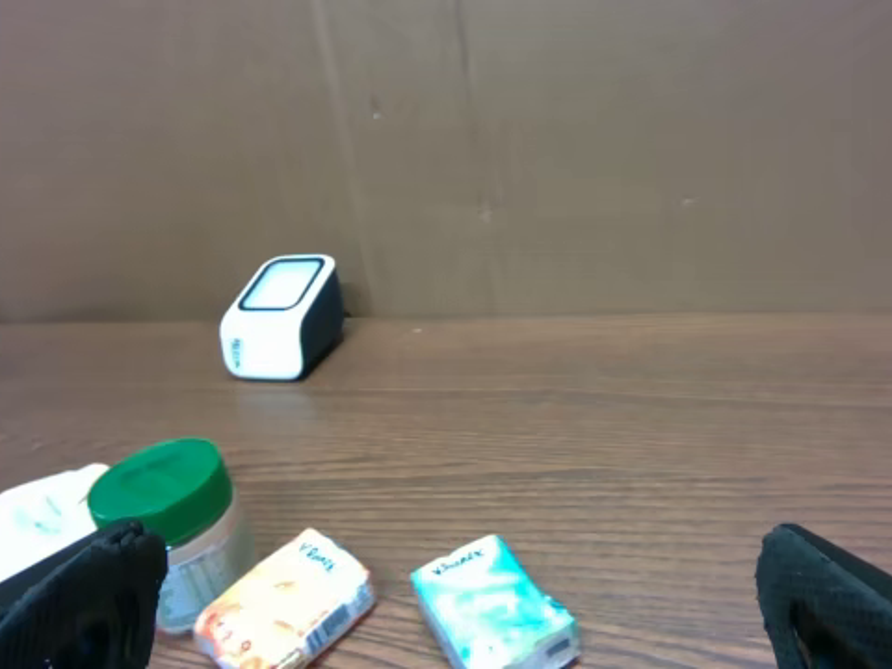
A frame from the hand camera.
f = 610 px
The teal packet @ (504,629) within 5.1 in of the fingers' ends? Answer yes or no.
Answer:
no
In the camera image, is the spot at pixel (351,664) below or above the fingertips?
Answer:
below
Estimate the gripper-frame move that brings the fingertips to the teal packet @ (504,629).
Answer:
right: 0.5 in, down: 6.3 in, forward: 4.6 in
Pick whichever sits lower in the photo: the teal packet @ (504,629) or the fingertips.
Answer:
the teal packet @ (504,629)
